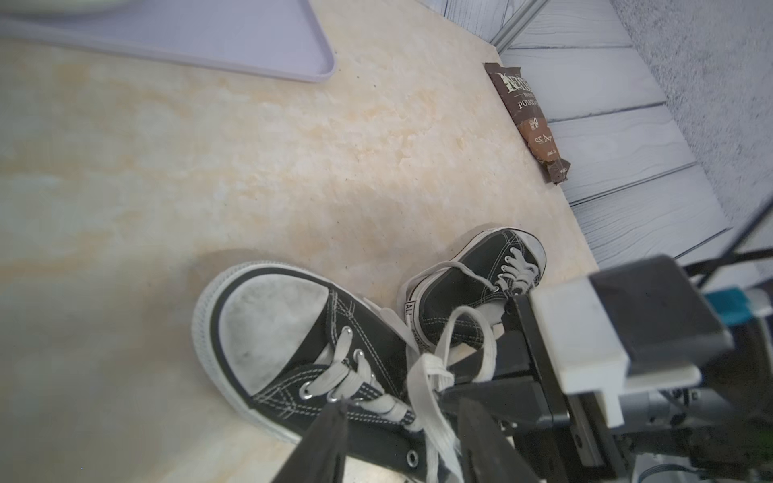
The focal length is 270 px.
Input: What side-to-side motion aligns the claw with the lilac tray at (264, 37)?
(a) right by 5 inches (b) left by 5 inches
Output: (b)
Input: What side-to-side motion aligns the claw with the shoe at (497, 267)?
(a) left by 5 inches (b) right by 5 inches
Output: (b)
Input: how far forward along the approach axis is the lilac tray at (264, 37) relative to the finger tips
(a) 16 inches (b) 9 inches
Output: (b)
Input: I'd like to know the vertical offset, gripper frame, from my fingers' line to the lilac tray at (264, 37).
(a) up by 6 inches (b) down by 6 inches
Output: (a)
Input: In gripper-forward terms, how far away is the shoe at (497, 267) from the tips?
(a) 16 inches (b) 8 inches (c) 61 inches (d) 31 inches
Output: (b)
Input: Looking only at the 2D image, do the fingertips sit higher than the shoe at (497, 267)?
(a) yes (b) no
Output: (b)
